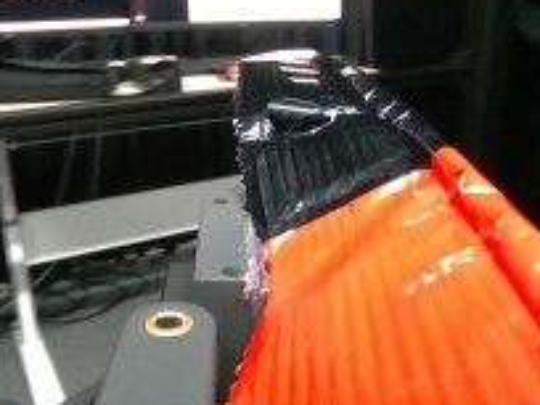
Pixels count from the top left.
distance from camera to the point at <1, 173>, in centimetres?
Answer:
136 cm
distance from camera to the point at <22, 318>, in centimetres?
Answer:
149 cm
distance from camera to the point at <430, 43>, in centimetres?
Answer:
137 cm
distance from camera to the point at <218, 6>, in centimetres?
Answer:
155 cm
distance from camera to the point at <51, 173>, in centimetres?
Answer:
165 cm
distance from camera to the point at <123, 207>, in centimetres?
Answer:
164 cm
